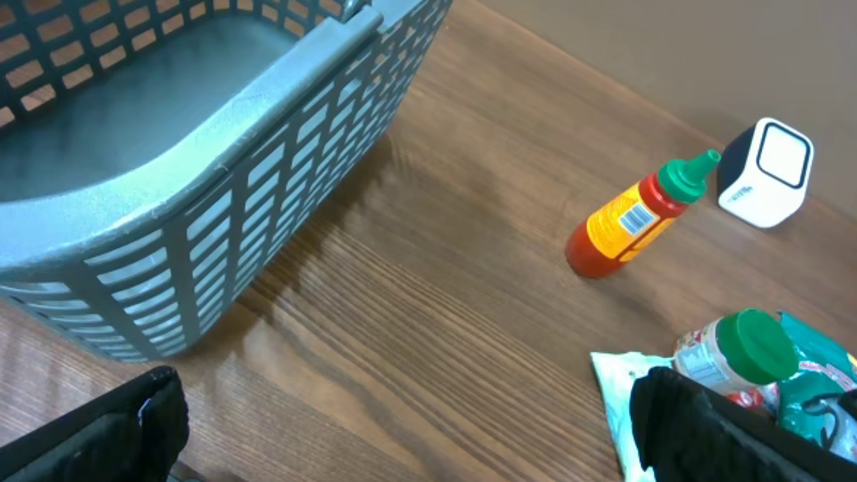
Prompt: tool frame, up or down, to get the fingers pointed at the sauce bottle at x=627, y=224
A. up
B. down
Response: B.

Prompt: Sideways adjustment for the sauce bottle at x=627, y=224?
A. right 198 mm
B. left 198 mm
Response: A.

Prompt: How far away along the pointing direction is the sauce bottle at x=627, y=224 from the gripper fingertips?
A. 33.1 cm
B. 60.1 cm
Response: A.

